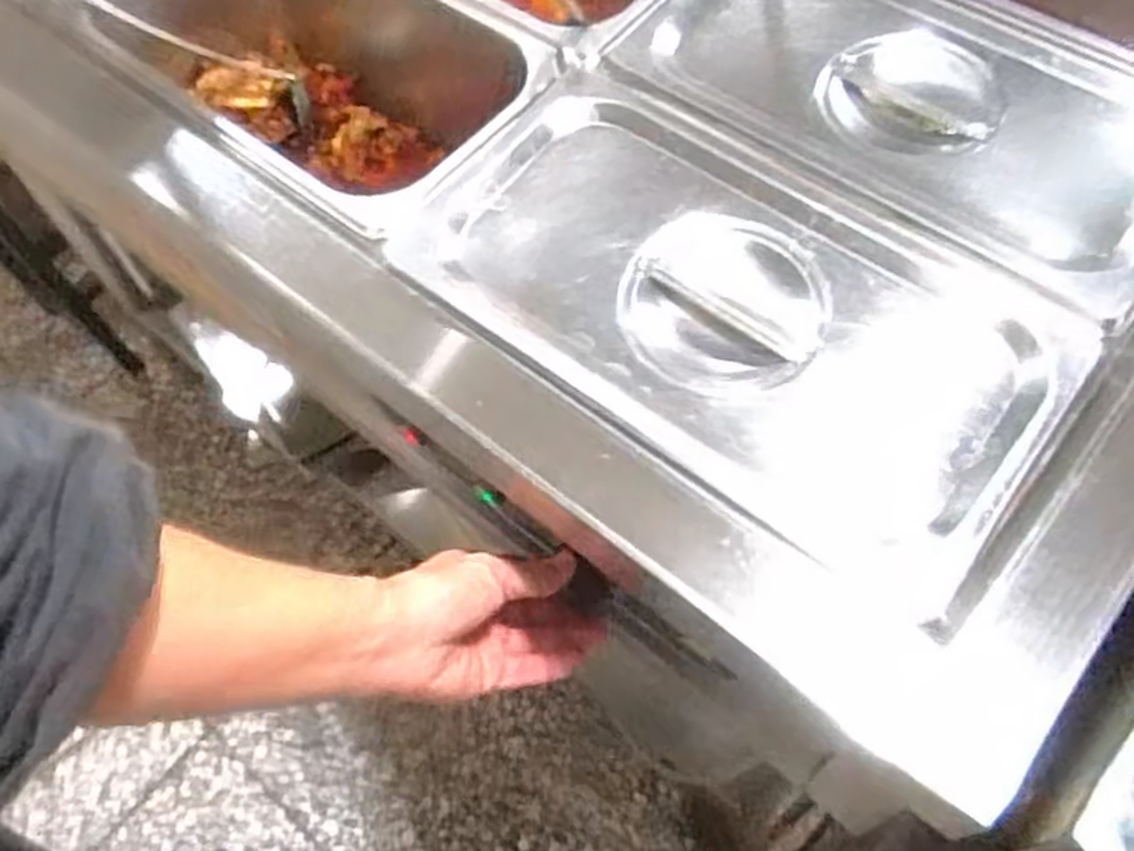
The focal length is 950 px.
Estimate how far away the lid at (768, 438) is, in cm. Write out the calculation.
Endpoints: (495, 143), (1001, 511)
Actual size ≈ 31.4 cm
Size in pixels = sqrt((1001 - 495)^2 + (511 - 143)^2) = 626 px
Distance = focal length * actual size / size in pixels = 950 * 31.4 / 626 = 47.7 cm
